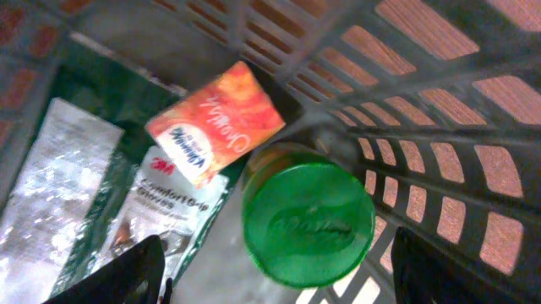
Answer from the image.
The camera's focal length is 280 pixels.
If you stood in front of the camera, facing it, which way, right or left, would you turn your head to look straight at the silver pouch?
right
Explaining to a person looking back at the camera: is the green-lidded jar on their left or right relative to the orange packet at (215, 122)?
left
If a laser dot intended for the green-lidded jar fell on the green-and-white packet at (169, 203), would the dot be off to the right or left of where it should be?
left
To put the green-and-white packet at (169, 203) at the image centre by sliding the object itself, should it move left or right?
right
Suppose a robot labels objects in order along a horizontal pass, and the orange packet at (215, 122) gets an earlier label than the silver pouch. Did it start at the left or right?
right
